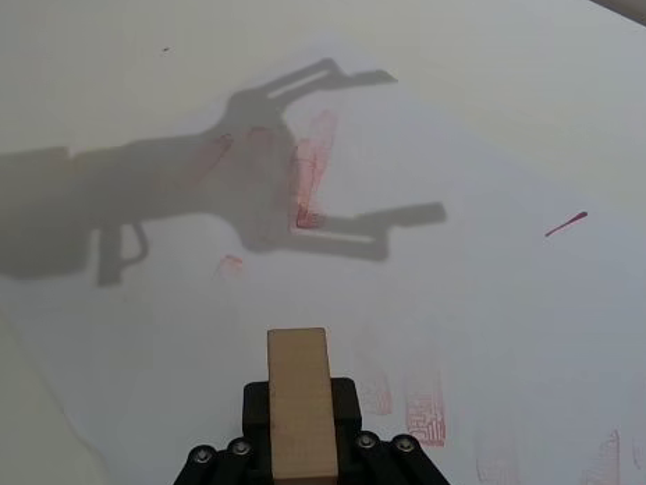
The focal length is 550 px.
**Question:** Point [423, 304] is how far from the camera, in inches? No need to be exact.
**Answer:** 8 in

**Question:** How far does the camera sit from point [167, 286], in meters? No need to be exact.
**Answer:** 0.23 m

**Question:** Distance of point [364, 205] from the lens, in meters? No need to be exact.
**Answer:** 0.24 m

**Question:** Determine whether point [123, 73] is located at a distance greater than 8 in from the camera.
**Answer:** yes

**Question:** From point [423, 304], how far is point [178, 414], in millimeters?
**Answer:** 100 mm

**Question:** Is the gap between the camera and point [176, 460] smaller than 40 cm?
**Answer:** yes

